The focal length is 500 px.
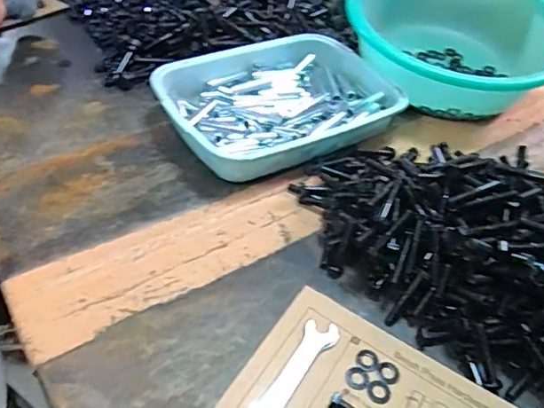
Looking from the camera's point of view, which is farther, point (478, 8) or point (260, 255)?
point (478, 8)

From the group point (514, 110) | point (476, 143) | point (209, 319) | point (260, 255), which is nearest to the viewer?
point (209, 319)

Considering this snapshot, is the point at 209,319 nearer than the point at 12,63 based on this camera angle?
Yes

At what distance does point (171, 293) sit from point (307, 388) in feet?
0.56

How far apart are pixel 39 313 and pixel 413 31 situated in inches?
30.73

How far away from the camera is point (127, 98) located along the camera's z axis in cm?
77.4

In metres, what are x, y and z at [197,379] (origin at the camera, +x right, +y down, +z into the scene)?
(-0.067, 0.156, 0.447)

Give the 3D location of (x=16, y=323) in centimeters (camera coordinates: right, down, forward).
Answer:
(-24.2, 11.3, 47.3)

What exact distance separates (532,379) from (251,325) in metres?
0.27

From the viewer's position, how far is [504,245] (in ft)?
1.47

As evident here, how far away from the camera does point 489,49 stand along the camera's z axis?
907mm

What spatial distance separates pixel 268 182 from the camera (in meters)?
0.65

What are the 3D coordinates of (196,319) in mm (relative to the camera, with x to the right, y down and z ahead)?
(-74, 113, 488)

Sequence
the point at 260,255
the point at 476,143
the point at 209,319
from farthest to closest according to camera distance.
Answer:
the point at 476,143 → the point at 260,255 → the point at 209,319

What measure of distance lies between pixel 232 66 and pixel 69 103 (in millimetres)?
253

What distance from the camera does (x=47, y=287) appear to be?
0.50 m

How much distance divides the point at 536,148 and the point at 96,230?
630 mm

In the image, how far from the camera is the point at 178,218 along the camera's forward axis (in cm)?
58.8

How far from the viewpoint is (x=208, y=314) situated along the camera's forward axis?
1.618ft

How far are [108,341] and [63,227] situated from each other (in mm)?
164

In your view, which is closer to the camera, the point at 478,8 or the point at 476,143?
the point at 476,143

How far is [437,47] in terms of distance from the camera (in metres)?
0.92

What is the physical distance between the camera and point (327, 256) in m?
0.55
